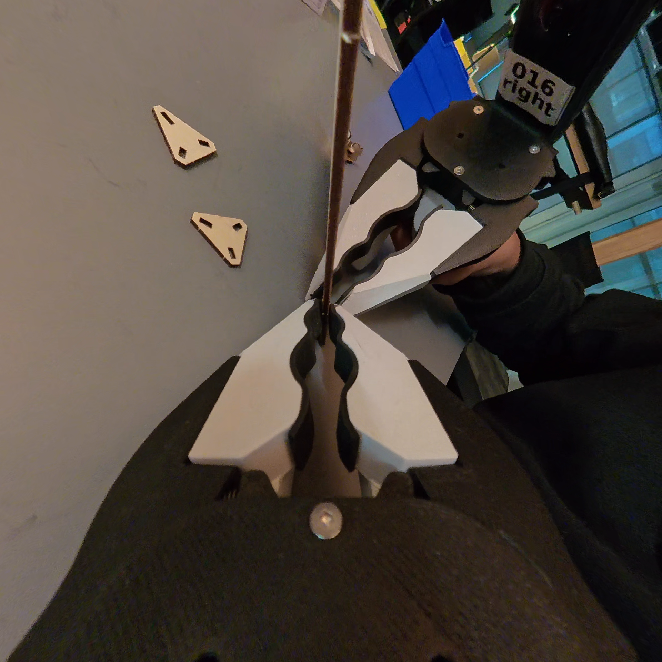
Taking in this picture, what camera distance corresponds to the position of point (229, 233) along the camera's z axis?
0.141 meters

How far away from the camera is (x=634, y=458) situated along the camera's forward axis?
0.186m

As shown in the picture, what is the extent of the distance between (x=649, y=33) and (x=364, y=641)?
695.9 cm

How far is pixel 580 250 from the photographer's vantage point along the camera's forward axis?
1981 millimetres

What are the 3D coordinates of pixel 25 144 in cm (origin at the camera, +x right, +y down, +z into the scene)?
(-10.2, -6.2, 9.3)

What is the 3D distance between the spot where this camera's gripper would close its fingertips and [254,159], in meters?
0.109

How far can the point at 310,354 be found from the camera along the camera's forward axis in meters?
0.099

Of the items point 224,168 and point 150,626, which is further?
point 224,168

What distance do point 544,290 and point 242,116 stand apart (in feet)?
0.924

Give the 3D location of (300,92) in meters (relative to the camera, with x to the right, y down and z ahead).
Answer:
(-0.027, -0.210, 0.244)

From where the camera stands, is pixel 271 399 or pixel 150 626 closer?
pixel 150 626

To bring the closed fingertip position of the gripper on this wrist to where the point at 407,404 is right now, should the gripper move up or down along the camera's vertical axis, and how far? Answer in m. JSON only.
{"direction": "down", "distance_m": 0.035}

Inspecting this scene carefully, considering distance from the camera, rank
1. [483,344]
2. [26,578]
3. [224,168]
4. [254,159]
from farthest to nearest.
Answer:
[483,344]
[254,159]
[224,168]
[26,578]

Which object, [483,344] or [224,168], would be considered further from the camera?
[483,344]

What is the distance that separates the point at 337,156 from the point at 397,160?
0.113 metres

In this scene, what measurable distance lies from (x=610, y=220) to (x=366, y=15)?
6592 millimetres

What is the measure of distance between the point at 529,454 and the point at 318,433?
0.187 metres

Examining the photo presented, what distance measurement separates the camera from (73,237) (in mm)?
96

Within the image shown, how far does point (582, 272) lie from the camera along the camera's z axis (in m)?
2.035

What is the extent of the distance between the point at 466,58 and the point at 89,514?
4.599 m

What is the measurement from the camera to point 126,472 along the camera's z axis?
0.062m

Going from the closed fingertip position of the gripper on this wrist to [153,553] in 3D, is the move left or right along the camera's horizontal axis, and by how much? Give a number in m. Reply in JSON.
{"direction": "left", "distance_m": 0.029}

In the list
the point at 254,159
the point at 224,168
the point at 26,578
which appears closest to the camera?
the point at 26,578

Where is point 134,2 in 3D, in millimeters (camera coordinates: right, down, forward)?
(-100, -167, 141)

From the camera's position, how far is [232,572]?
0.144 feet

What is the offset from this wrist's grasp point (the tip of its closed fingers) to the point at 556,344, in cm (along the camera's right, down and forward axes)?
(24.0, 2.9, 14.4)

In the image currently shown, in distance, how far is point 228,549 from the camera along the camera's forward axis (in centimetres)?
4.6
